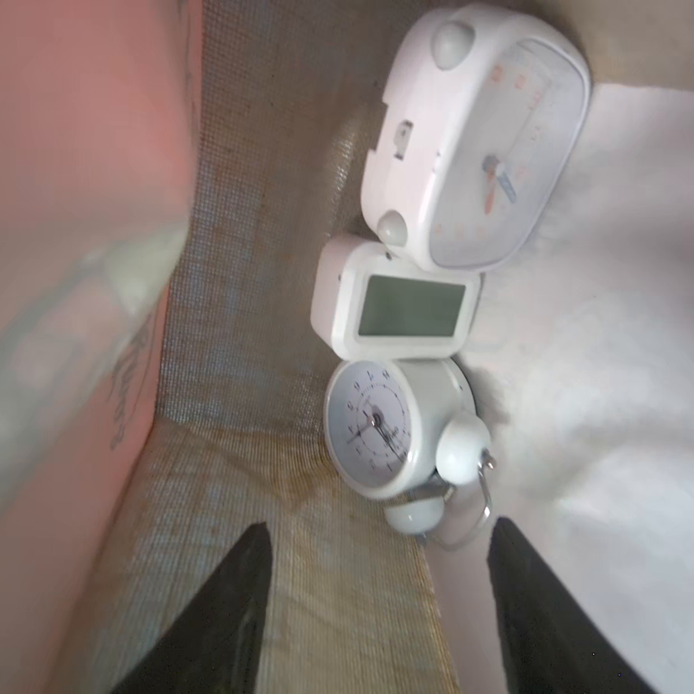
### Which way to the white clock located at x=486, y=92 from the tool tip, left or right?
right

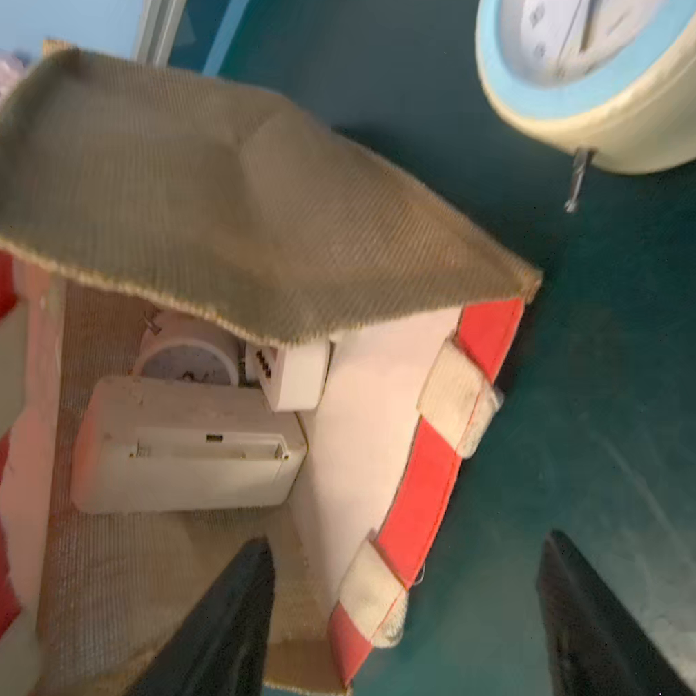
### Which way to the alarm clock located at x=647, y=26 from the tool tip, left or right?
right

